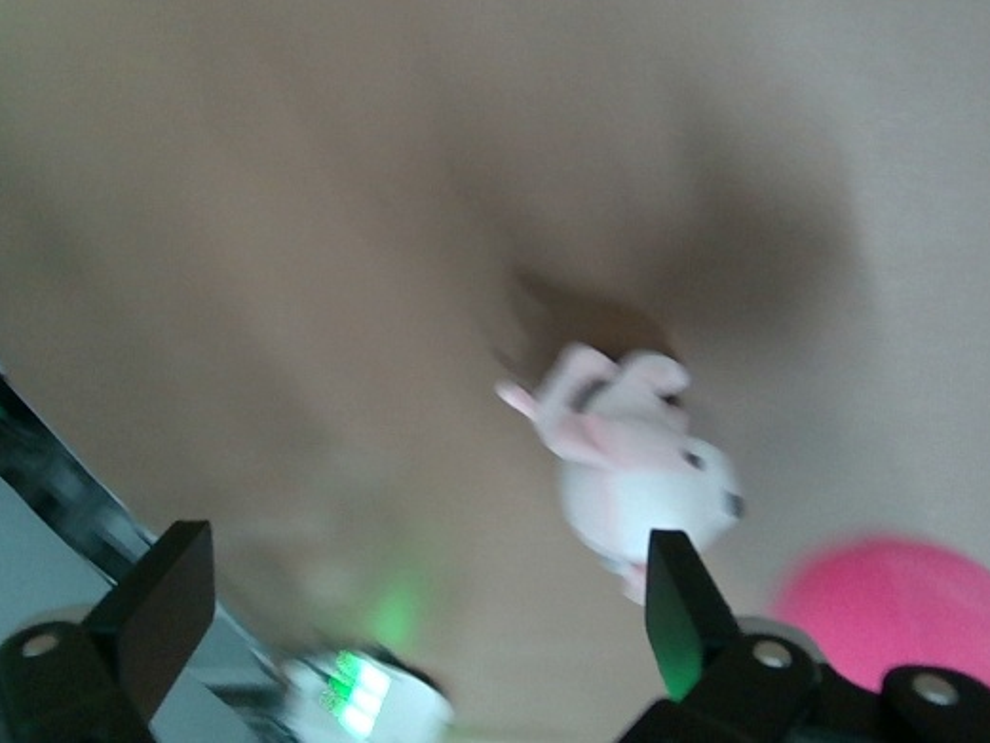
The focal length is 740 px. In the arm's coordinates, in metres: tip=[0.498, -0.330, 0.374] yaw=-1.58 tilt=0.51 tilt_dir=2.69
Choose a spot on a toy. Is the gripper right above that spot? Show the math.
Toy: at (918, 610)
Where the gripper would land: (592, 98)
Error right in the image: about 0.148 m
Error up in the image: about -0.092 m
Image right, in the arm's axes = (cos(yaw), sin(yaw)) = (cos(-1.58), sin(-1.58)) = (-0.009, -1.000)
Image up, in the arm's axes = (-sin(yaw), cos(yaw)) = (1.000, -0.009)
Move = error right * image right + error up * image up = 0.148 * (-0.009, -1.000) + (-0.092) * (1.000, -0.009) = (-0.093, -0.147) m
New position = tip + move = (0.498, -0.330) + (-0.093, -0.147) = (0.405, -0.477) m
Distance to move = sqrt((-0.093)^2 + (-0.147)^2) = 0.174 m
Lined up (within 0.02 m)? 0.174 >= 0.02, so no
